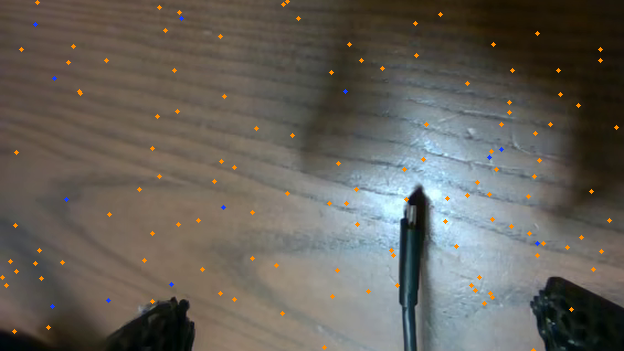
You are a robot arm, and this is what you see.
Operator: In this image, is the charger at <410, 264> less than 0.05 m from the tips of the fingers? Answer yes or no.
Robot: yes
